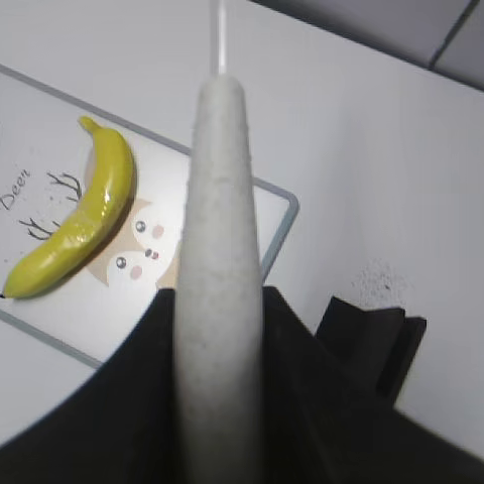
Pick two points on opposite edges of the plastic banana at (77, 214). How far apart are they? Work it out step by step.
True span ≈ 16.1 cm
Edge pixels: (43, 290), (116, 131)
Span in pixels = √((116 - 43)² + (290 - 131)²) = 175 px
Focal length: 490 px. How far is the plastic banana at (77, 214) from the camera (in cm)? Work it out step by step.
Depth = focal length · true span / span in pixels = 490 · 16.1 / 175 = 45.1 cm
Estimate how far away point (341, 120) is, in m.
0.481
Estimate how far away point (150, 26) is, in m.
0.515
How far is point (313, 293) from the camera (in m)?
0.450
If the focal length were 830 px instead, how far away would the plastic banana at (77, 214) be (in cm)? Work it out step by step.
Depth = focal length · true span / span in pixels = 830 · 16.1 / 175 = 76.4 cm
